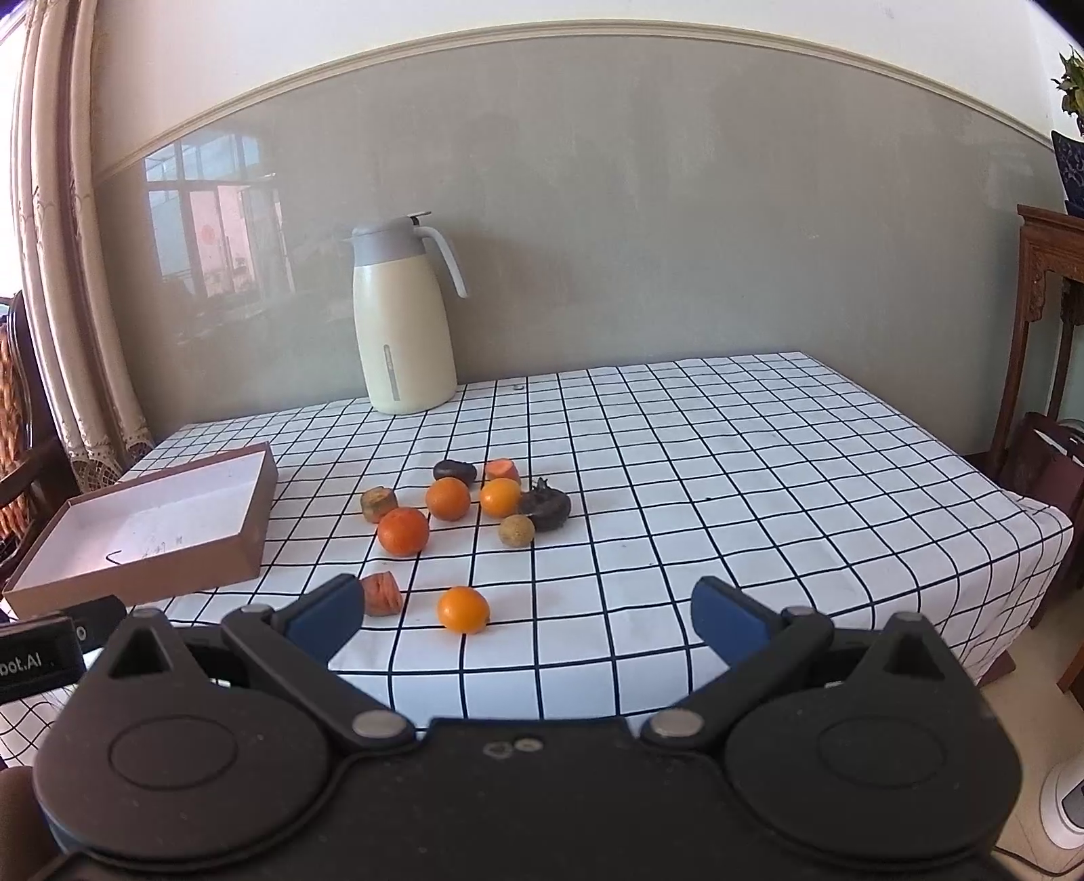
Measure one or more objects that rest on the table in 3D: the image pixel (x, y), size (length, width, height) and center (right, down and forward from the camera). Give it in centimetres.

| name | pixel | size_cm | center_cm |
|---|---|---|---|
| orange fruit | [460, 609] | [3.4, 2.1, 2.6] | [-5.0, 11.2, 31.1] |

